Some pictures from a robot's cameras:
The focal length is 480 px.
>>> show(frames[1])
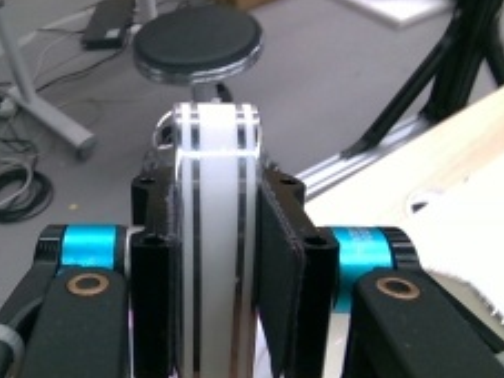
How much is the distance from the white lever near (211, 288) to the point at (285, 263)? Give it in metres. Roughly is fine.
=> 0.02 meters
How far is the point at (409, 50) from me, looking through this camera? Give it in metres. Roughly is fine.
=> 1.97 meters
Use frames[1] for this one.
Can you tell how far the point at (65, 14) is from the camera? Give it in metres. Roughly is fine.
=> 2.32 meters
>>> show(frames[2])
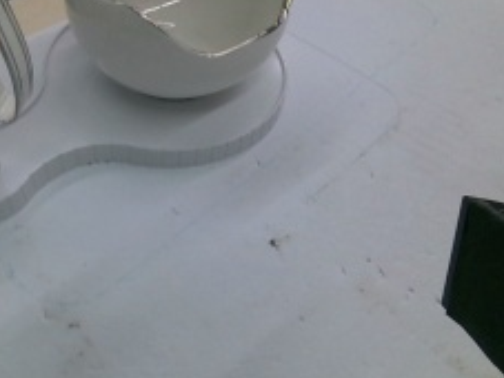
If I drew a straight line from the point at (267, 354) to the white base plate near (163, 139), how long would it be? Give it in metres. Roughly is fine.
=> 0.14 meters
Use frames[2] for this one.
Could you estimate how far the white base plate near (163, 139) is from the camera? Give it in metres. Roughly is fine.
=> 0.29 meters
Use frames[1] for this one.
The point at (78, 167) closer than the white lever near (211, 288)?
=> no
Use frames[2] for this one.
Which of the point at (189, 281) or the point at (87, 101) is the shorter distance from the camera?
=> the point at (189, 281)
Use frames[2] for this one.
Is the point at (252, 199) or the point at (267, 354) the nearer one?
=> the point at (267, 354)
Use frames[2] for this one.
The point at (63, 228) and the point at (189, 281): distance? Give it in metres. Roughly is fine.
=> 0.08 meters
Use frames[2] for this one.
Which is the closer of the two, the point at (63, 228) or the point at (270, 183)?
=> the point at (63, 228)
